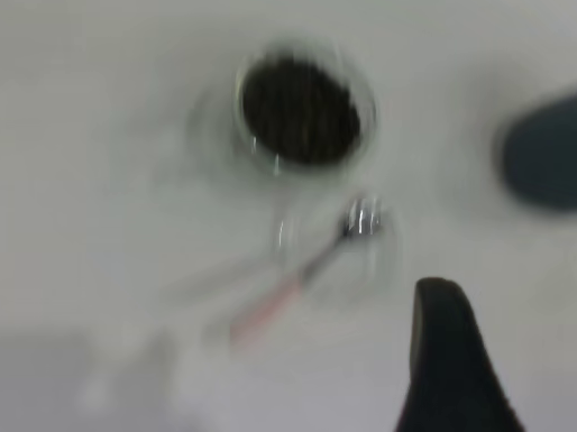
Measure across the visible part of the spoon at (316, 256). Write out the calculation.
Real span ≈ 13.5 cm
Opposite edges: (229, 329), (380, 204)
Apparent span = √((380 − 229)² + (329 − 204)²) = 196 px
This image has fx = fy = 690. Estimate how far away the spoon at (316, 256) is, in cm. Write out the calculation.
Depth = focal length × real span ÷ apparent span = 690 × 13.5 ÷ 196 = 47.5 cm
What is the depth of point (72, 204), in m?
0.41
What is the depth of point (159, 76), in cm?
45.0
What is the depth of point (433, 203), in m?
0.50
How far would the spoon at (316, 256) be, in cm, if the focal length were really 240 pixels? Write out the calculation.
Depth = focal length × real span ÷ apparent span = 240 × 13.5 ÷ 196 = 16.5 cm
